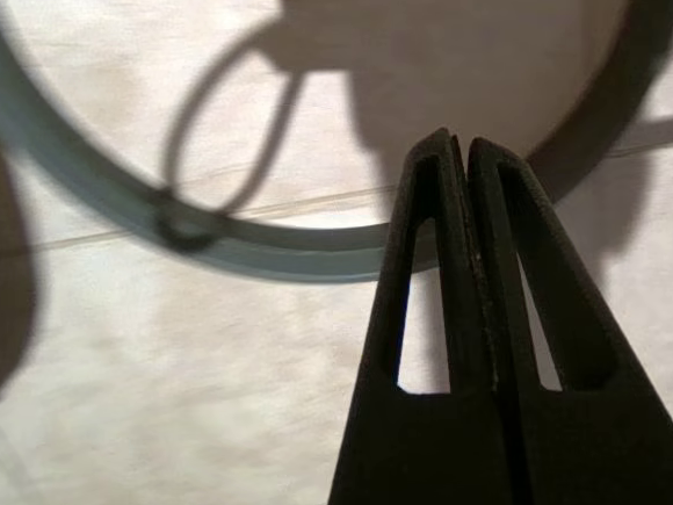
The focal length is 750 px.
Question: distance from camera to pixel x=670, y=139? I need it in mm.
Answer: 287

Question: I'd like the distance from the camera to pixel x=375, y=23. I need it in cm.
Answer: 26.5

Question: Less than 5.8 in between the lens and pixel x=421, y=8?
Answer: No

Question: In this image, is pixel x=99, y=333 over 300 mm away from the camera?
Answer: Yes

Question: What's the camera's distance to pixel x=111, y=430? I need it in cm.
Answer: 39.2

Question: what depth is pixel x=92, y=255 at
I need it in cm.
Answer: 33.5

